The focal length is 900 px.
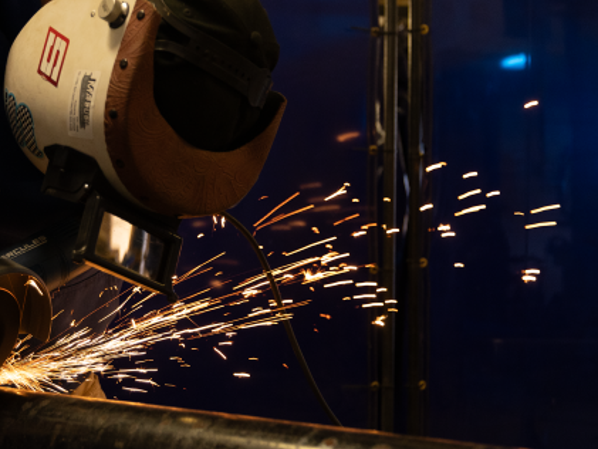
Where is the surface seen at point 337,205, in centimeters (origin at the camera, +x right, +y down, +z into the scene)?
(12, -6, 286)

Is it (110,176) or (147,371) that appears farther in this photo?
(147,371)

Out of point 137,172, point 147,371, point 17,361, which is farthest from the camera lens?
point 147,371

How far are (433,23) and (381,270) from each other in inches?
31.0

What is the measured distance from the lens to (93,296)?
1665mm

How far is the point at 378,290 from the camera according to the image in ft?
9.47

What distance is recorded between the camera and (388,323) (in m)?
2.90

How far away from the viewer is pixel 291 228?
2838 millimetres

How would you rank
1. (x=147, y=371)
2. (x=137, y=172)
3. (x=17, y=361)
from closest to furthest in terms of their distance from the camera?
(x=137, y=172) → (x=17, y=361) → (x=147, y=371)

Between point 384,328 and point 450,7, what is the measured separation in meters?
1.03

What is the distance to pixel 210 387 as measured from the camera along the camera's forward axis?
2.76 metres

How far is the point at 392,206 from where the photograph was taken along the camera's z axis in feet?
9.46

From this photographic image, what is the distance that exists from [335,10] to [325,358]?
1.09 m

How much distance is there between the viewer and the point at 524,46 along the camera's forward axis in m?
3.00

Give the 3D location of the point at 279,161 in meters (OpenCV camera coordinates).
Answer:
(-0.06, -0.19, 2.79)

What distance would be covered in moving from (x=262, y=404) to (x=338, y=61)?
1092mm

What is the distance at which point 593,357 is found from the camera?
3.12m

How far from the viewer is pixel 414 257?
2884 millimetres

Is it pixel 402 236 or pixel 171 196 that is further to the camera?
pixel 402 236

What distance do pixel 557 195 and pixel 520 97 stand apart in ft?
1.14

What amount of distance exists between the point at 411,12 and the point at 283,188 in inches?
26.4

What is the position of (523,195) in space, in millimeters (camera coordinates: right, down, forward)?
(725, -92, 3020)

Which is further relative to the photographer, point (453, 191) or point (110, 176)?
point (453, 191)
